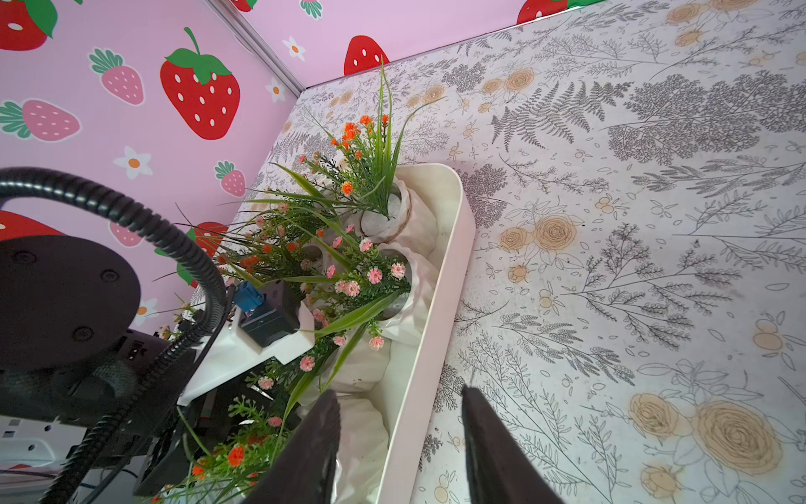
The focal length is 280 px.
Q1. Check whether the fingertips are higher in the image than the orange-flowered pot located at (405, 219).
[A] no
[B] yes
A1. A

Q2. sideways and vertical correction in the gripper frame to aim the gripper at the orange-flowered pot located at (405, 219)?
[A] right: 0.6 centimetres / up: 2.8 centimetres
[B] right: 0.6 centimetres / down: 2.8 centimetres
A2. B

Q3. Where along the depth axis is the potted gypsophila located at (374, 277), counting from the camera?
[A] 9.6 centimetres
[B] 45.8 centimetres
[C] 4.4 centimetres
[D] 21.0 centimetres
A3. D

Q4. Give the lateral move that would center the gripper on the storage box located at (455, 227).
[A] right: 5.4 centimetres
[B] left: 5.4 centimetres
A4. A

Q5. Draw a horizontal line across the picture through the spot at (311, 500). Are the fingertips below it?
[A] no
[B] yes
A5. A

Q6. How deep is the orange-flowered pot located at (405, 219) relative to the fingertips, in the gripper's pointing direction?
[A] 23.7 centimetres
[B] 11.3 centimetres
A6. A

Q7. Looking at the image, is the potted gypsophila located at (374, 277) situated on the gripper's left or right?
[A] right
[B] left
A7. B

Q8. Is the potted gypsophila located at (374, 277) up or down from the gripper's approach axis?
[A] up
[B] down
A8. B

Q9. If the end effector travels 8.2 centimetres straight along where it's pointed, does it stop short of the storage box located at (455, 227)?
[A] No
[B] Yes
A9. B

